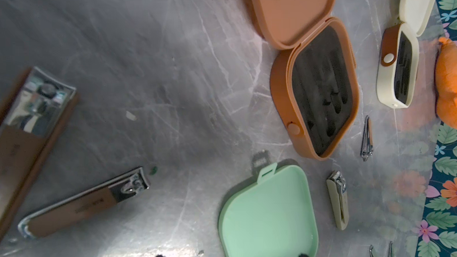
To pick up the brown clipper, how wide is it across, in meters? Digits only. 0.012
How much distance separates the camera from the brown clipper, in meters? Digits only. 0.096
